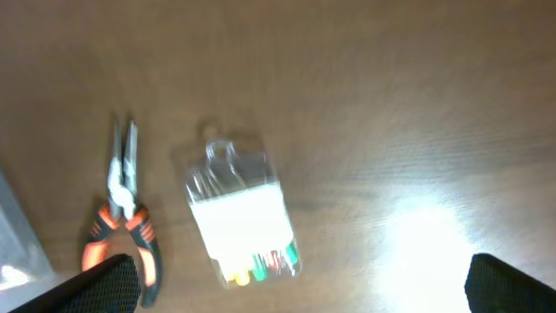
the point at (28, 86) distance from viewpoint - 0.267 meters
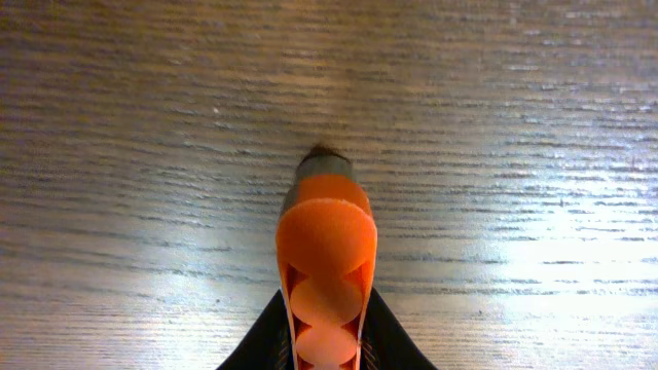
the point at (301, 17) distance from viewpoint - 0.063 meters
